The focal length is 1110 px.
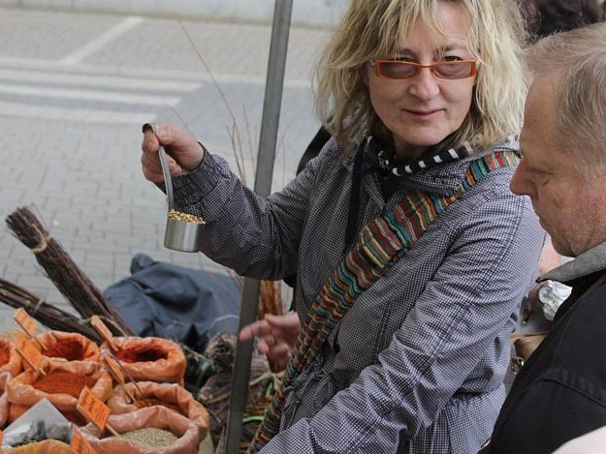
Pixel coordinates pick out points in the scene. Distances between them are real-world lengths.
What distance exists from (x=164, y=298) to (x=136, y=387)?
99 centimetres

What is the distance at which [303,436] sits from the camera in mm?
1822

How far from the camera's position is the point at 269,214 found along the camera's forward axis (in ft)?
7.93

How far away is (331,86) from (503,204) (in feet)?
1.62

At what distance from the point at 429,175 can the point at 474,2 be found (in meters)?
0.33

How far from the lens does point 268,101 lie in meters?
2.75

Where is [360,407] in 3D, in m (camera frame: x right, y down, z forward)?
(0.09, 0.30, 1.83)

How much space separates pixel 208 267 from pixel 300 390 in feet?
12.7

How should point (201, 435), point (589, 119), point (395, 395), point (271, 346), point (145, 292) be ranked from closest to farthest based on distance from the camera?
point (589, 119), point (395, 395), point (271, 346), point (201, 435), point (145, 292)

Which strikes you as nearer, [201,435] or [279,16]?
[279,16]

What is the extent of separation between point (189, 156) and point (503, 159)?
651 millimetres

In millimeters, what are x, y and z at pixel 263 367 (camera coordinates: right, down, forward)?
(-132, 466, 3698)

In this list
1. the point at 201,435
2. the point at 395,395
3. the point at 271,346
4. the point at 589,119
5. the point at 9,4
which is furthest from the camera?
the point at 9,4

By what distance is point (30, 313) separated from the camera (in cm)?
382

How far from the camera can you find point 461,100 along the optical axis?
203 cm

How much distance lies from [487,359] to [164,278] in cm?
262

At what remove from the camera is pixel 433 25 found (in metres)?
2.00

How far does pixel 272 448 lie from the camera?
1.82 meters

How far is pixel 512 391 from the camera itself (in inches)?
57.1

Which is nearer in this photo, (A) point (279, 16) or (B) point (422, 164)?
(B) point (422, 164)

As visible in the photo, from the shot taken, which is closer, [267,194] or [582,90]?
[582,90]

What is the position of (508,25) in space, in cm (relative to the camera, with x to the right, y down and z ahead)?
(39, -38, 210)

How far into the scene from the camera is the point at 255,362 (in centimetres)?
373
